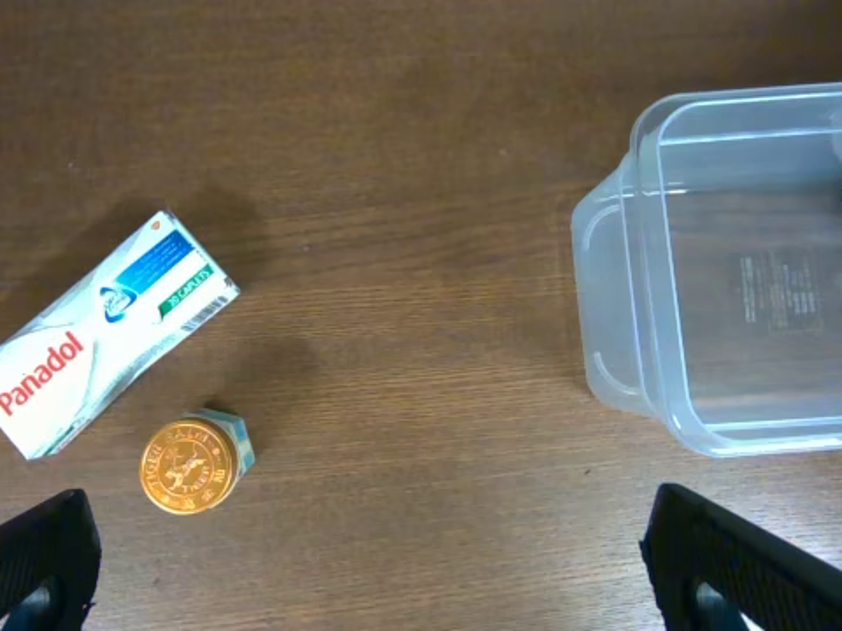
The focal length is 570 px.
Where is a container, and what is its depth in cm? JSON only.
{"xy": [758, 304], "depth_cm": 30.4}
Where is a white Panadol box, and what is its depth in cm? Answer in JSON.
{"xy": [53, 375], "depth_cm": 25.4}
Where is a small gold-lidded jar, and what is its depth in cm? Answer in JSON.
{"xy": [197, 458], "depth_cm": 23.5}
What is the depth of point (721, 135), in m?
0.235
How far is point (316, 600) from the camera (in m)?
0.281
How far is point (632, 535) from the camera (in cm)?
29.1
